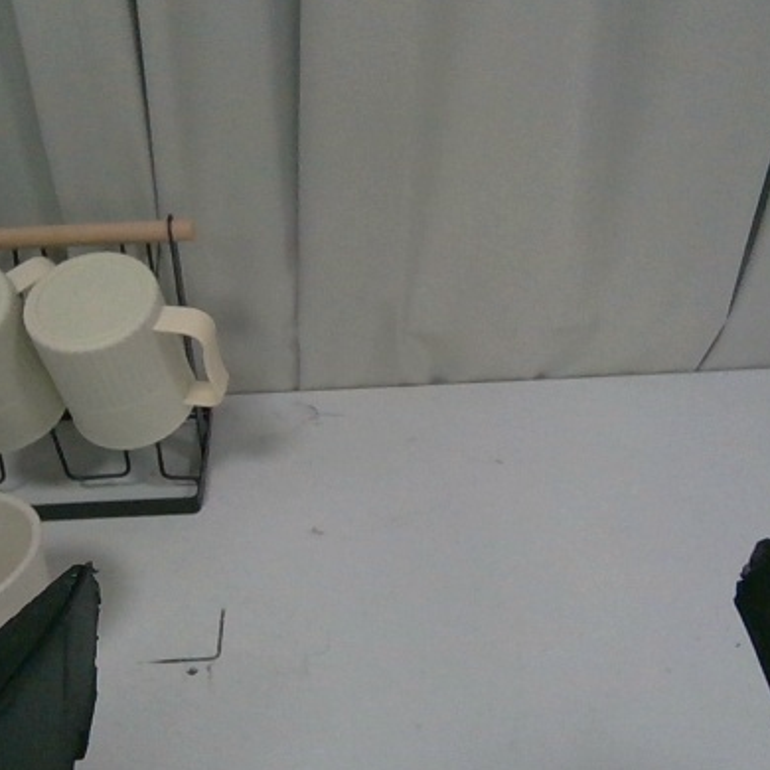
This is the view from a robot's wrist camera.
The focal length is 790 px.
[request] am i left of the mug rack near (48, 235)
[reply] no
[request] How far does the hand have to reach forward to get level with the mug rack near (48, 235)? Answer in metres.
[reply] 0.399 metres
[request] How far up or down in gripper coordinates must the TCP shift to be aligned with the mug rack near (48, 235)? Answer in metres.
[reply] down 0.092 metres
